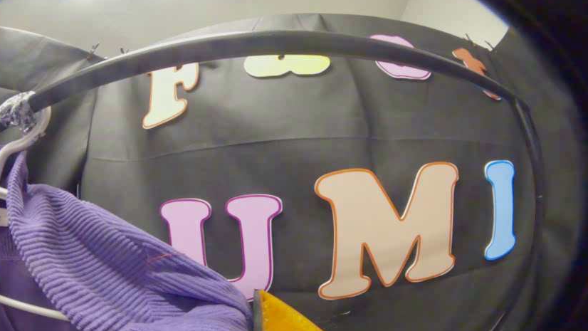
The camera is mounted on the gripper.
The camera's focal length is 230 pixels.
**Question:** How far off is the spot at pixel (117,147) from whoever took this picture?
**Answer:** 53.0 cm

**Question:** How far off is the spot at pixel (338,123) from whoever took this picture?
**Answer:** 51.7 cm

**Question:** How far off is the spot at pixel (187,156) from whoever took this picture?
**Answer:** 52.4 cm

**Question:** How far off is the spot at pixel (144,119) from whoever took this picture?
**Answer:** 57.9 cm

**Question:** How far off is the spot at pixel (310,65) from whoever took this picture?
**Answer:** 60.1 cm

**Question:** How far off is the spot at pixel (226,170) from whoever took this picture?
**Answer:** 50.5 cm

